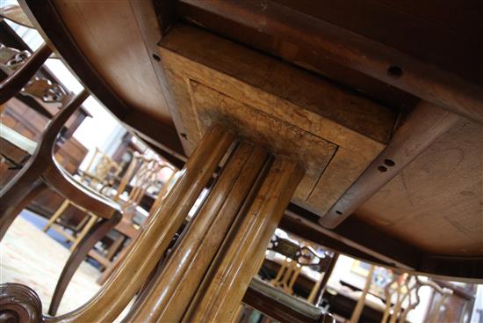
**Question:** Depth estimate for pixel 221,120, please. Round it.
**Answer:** Around 72 centimetres.

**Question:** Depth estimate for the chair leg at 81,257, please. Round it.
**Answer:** Around 123 centimetres.

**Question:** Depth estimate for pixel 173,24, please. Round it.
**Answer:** Around 63 centimetres.

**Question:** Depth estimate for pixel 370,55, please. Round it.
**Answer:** Around 49 centimetres.

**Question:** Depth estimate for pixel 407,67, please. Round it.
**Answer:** Around 48 centimetres.

